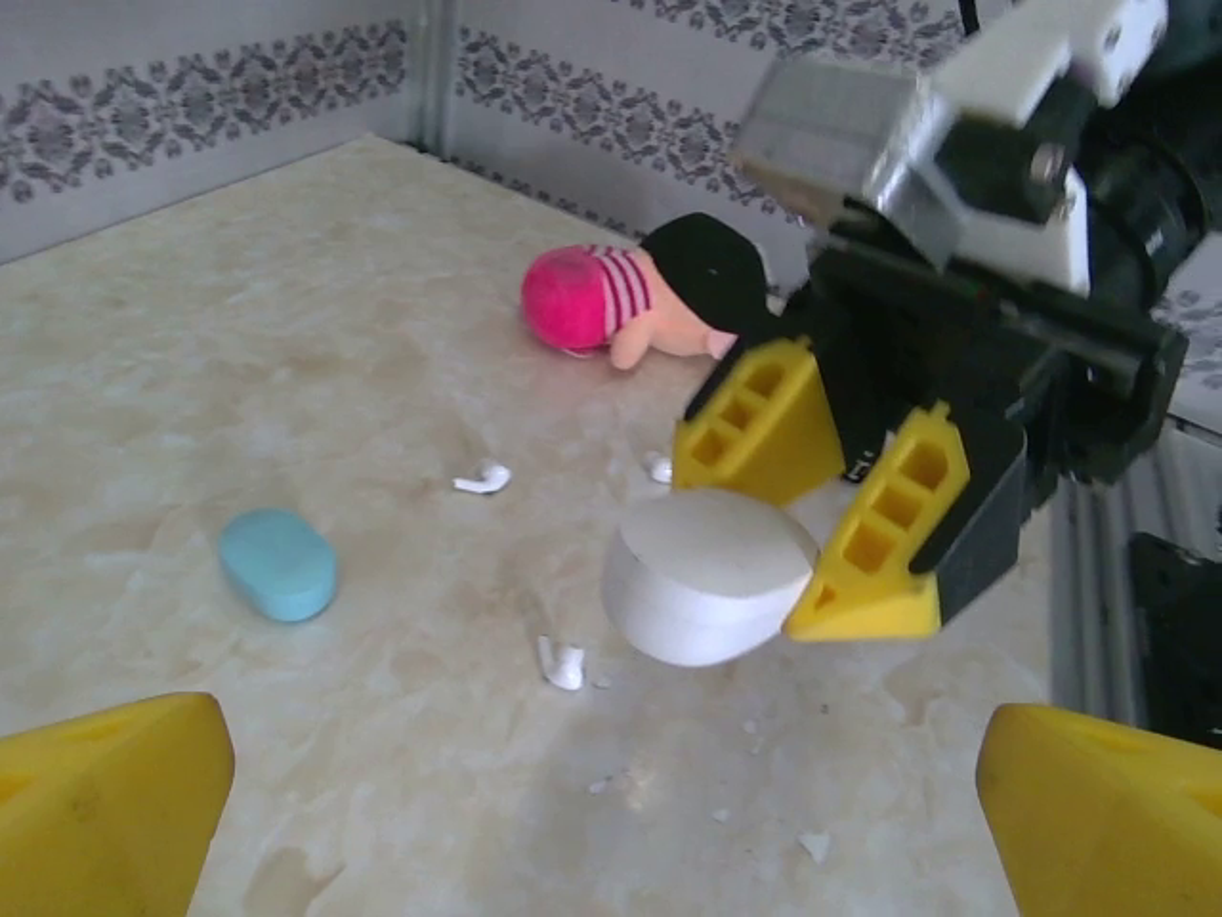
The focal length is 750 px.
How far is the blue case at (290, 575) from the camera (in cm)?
36.0
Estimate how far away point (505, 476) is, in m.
0.434
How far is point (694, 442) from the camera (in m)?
0.211
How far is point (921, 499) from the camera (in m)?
0.170
